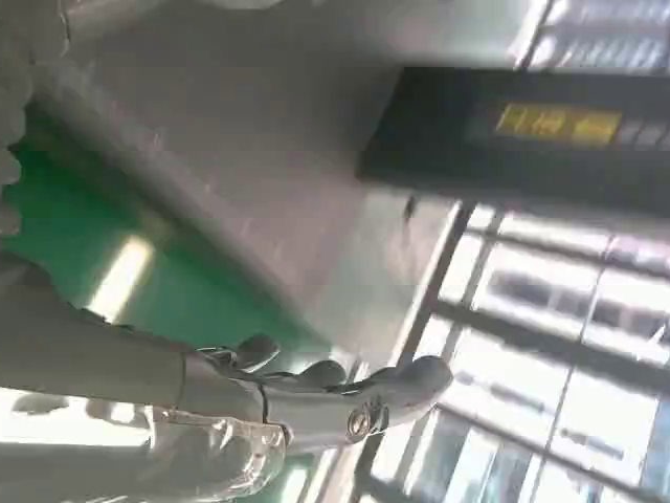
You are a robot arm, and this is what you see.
At what distance from the camera does the spot at pixel <517, 194> appear? A rough figure will do. Tell me briefly.
Answer:
The spot at pixel <517, 194> sits 35cm from the camera.
What's the camera depth reading for the spot at pixel <460, 78>? A rough figure will do. Answer in a sentence.
Answer:
By my estimate, the spot at pixel <460, 78> is 42cm from the camera.
Pick the farther one: the spot at pixel <455, 114> or the spot at pixel <69, 178>. Answer in a sentence.
Answer:
Comparing how far the spot at pixel <455, 114> and the spot at pixel <69, 178> are from the camera, the farther is the spot at pixel <455, 114>.
how far away is the spot at pixel <477, 143> from the camera in this shot
A rough figure will do. Answer in a sentence.
Answer:
The spot at pixel <477, 143> lies at roughly 39cm from the camera.
What's farther from the viewpoint: the spot at pixel <559, 96> or the spot at pixel <82, 19>? Answer in a sentence.
Answer:
Of the spot at pixel <559, 96> and the spot at pixel <82, 19>, the more remote from the camera is the spot at pixel <559, 96>.
